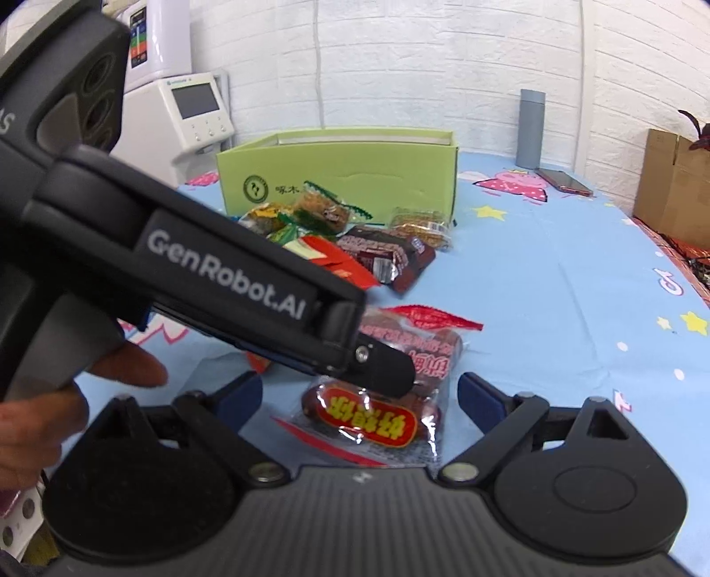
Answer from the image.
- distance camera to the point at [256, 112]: 32 in.
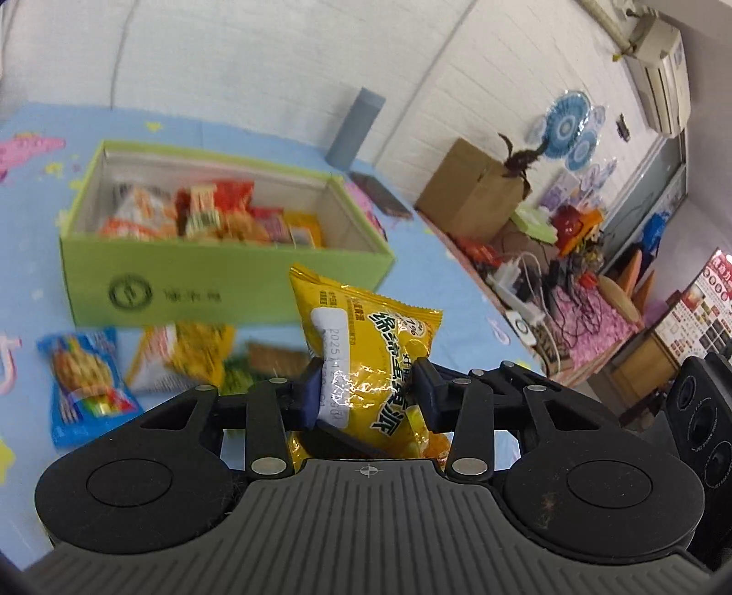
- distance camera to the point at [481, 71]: 30 in.
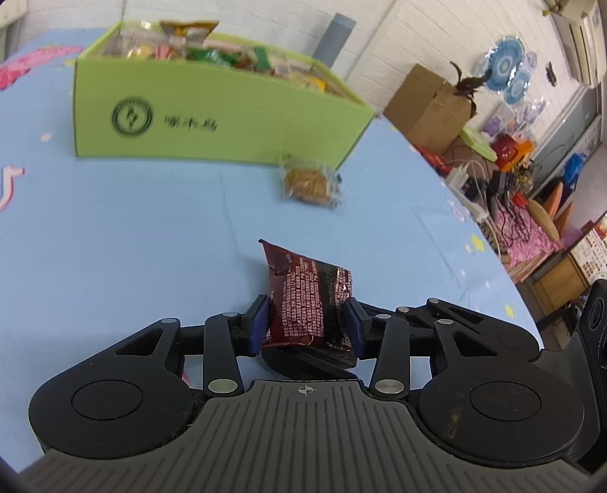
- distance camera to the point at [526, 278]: 82 in.
